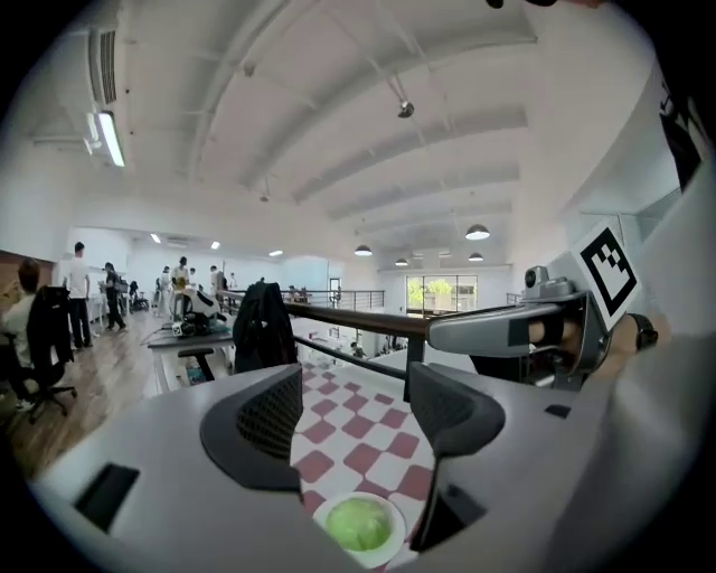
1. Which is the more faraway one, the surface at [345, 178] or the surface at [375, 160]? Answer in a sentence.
Of the surface at [345, 178] and the surface at [375, 160], the more distant from the viewpoint is the surface at [345, 178].
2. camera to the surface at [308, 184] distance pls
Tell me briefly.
The surface at [308, 184] is at a depth of 3.96 m.
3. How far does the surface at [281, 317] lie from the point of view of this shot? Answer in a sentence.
The picture puts the surface at [281, 317] at a depth of 0.82 m.
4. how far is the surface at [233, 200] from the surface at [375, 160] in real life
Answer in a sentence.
The distance separating the surface at [375, 160] and the surface at [233, 200] is roughly 3.51 m.
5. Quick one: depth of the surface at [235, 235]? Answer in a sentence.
Along the camera's viewing axis, the surface at [235, 235] is 3.61 m out.
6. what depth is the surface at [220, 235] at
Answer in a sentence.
Seen from the camera, the surface at [220, 235] lies at a depth of 3.34 m.
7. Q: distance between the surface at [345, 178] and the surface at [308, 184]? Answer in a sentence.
The real-world distance between the surface at [345, 178] and the surface at [308, 184] is approximately 1.12 m.
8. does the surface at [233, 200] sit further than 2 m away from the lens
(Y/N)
Y
